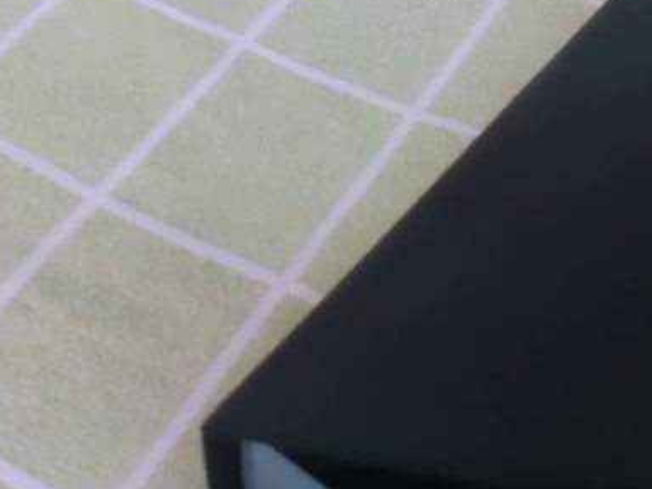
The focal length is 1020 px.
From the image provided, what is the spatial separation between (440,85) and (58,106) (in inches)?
2.93

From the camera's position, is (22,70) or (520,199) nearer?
(520,199)

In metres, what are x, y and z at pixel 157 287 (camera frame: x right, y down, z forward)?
(-0.028, 0.007, 0.173)

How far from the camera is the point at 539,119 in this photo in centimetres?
13.8

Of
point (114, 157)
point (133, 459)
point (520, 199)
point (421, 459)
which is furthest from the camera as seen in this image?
point (114, 157)

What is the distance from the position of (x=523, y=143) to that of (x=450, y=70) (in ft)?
0.239

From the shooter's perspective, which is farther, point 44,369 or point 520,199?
point 44,369

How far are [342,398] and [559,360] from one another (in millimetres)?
25

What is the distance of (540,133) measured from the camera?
0.444 ft

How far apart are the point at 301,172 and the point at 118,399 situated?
0.054 meters

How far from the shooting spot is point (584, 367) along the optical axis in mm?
99

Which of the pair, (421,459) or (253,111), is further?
(253,111)

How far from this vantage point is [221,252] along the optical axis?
0.582 feet

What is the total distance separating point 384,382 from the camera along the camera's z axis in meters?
0.111

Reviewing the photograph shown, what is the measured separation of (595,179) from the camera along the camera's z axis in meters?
0.121

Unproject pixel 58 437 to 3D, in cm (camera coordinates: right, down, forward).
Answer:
(-4.0, 2.9, 15.7)

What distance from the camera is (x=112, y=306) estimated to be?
171mm

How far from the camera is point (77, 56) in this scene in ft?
0.672

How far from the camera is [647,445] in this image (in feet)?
0.290

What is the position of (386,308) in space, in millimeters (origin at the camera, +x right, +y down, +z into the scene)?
(7, 7, 120)

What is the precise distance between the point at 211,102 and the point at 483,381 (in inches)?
4.36

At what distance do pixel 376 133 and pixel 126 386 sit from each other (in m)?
0.068

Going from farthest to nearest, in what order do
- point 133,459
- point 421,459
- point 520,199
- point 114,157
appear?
point 114,157
point 133,459
point 520,199
point 421,459
